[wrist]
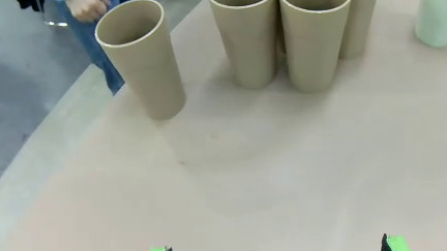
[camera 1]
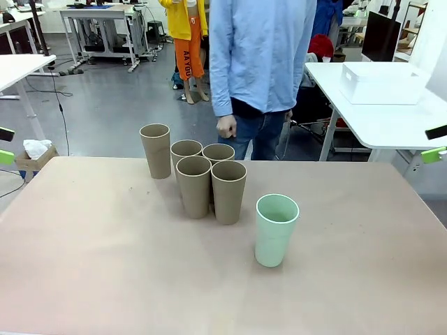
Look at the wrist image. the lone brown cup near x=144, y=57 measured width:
7.5 centimeters
